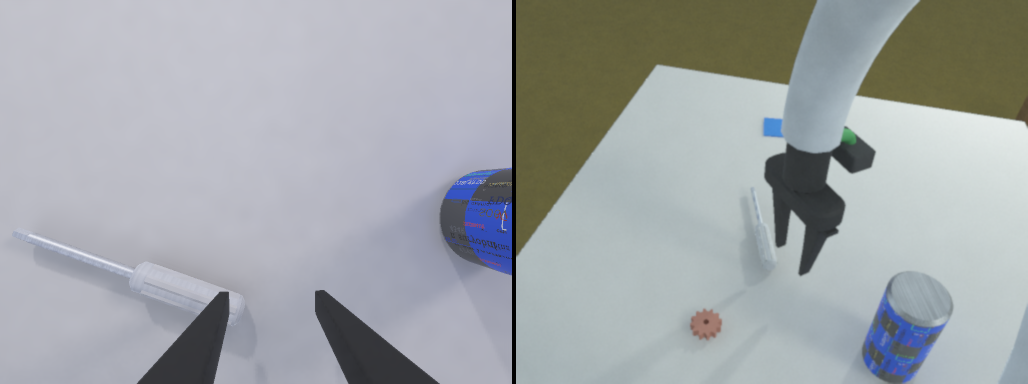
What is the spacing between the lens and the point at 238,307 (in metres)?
0.150

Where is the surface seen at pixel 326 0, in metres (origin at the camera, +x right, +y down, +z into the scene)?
(0.049, -0.134, 0.167)

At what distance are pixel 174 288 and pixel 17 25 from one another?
0.208 m

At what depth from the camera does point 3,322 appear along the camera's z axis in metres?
0.166

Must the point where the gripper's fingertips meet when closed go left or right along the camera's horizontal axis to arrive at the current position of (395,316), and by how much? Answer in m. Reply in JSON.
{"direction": "right", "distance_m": 0.091}

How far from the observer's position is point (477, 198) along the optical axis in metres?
0.141

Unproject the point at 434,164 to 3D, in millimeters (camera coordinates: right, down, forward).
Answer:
(127, -20, 170)

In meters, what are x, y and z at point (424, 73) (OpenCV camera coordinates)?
(0.119, -0.084, 0.169)

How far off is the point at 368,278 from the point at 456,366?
0.090 meters

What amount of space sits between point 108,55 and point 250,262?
0.174 metres

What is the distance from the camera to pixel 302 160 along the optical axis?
16.8 cm

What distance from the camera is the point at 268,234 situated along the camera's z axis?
0.552 ft

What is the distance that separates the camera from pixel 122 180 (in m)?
0.166

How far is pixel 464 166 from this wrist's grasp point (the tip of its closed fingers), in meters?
0.165

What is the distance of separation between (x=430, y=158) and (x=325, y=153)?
7.5 centimetres

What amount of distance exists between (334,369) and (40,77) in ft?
0.949

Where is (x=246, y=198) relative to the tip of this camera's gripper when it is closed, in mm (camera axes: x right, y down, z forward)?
(-16, -57, 35)

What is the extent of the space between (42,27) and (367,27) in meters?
0.225

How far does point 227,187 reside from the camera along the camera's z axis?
6.59 inches

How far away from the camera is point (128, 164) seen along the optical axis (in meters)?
0.166

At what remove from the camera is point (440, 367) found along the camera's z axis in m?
0.171
